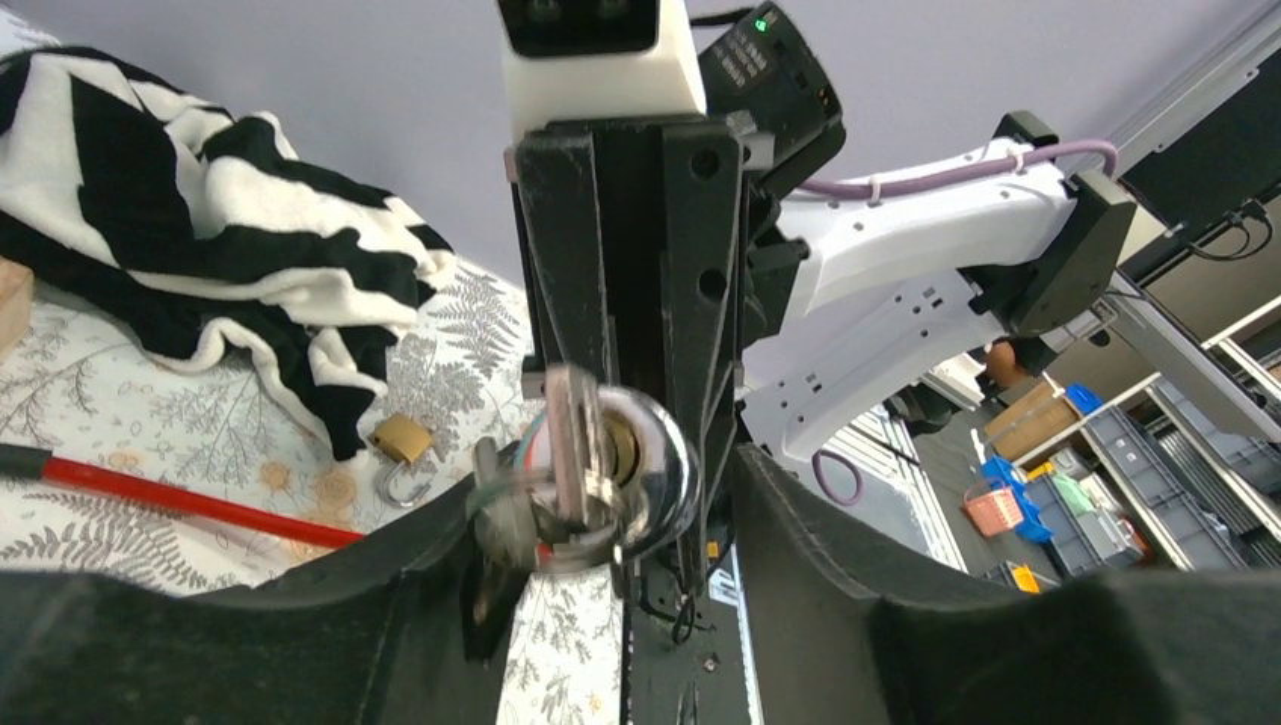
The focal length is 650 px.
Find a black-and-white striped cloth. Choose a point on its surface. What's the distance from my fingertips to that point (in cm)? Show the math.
Where the fingertips would meet: pixel (634, 451), depth ≈ 14.9 cm
Black-and-white striped cloth: pixel (171, 218), depth ≈ 42.6 cm
Ahead = object depth − fingertip depth = 42.6 − 14.9 = 27.7 cm
Right of the fingertips ≈ -31.1 cm
Down from the fingertips ≈ -11.9 cm
Total distance = √(ahead² + right² + down²) = √(27.7² + (-31.1)² + (-11.9)²) = 43.3 cm
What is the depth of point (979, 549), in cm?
299.0
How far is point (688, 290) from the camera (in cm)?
18.0
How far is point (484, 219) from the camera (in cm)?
76.3
